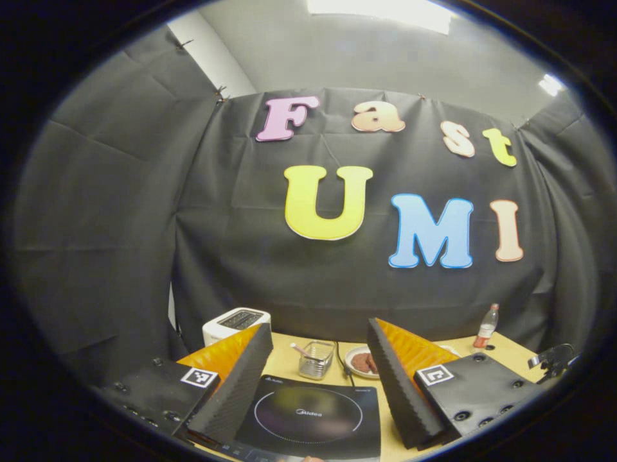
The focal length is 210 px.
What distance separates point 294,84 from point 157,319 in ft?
11.104

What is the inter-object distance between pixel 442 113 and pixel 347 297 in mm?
1254

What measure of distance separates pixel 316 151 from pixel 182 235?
0.774 metres

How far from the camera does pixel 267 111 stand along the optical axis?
3.287 feet

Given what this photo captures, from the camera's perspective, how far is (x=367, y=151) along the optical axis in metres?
0.837

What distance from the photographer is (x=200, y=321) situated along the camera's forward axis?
812mm

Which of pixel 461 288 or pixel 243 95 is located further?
pixel 243 95

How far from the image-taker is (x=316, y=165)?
0.858 meters

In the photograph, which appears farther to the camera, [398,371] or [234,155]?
[234,155]

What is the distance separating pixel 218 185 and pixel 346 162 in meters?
0.613

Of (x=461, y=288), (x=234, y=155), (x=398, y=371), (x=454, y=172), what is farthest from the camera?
(x=234, y=155)

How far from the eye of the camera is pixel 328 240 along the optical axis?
790 mm

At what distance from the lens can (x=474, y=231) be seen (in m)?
0.685

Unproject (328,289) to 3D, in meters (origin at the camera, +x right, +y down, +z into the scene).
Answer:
(0.076, 0.261, 0.768)

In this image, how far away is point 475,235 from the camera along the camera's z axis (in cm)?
68.1

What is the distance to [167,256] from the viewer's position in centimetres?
76.2

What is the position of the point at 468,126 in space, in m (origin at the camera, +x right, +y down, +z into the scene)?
(0.932, -0.708, 0.775)
